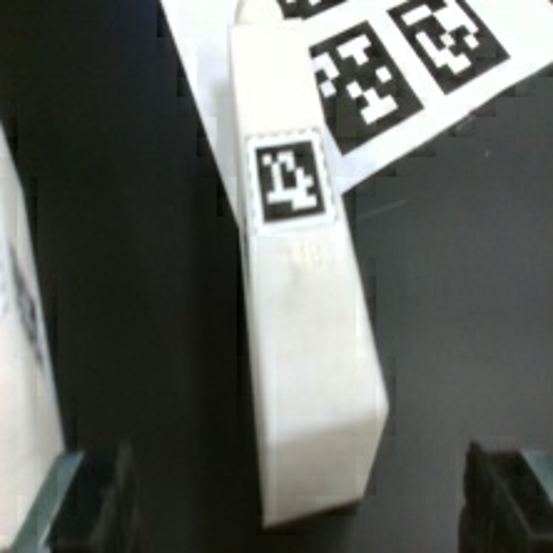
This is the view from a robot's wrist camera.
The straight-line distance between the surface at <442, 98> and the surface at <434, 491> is 4.6 in.
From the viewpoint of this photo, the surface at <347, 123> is 7.2 in away.
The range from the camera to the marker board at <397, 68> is 7.9 in.
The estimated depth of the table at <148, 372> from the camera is 5.2 in.
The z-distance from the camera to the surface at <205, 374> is 5.2 in.
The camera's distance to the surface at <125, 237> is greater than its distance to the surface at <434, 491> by 1.3 in.
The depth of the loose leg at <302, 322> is 4.1 in.
